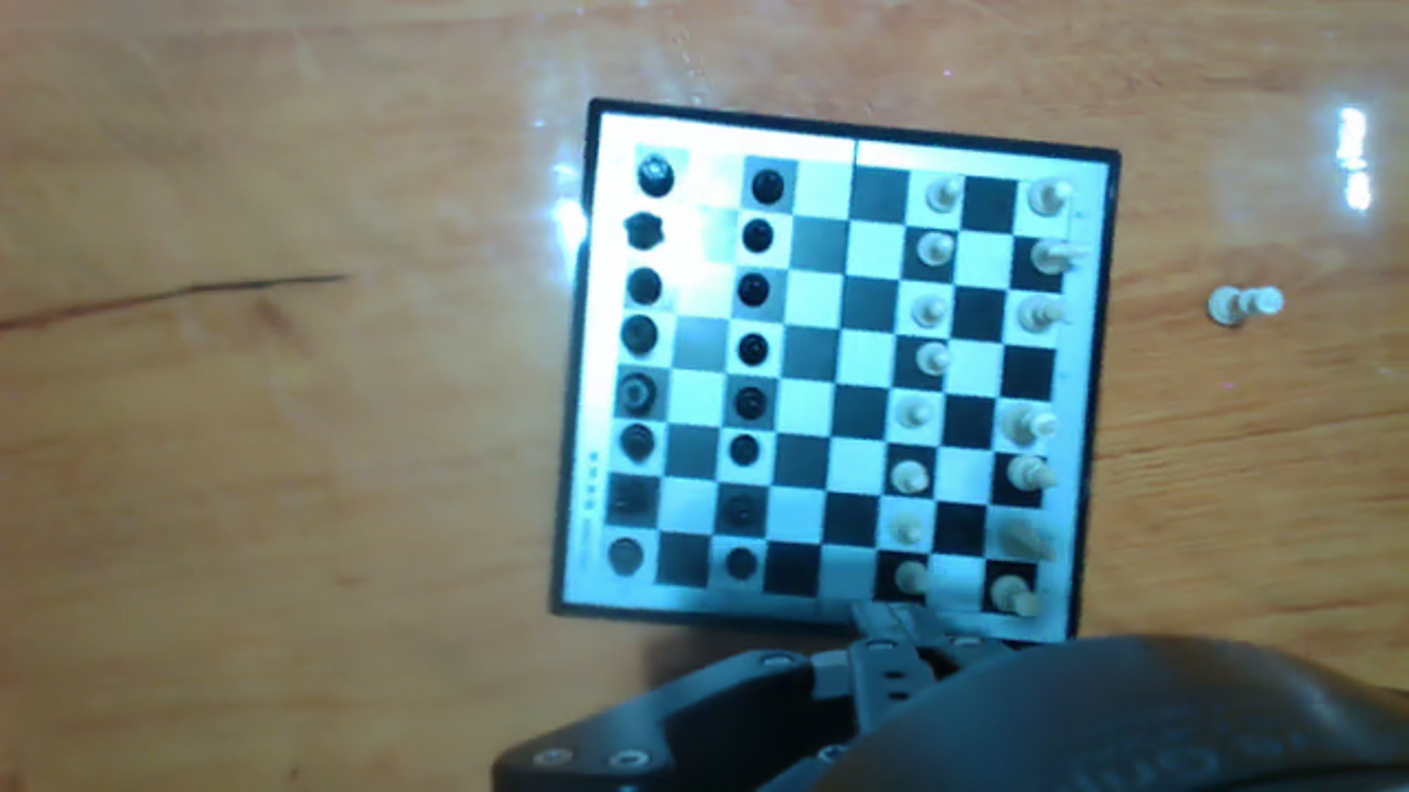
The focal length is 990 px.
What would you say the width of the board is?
Approximately 219 mm.
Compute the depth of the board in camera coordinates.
It's 409 mm away.
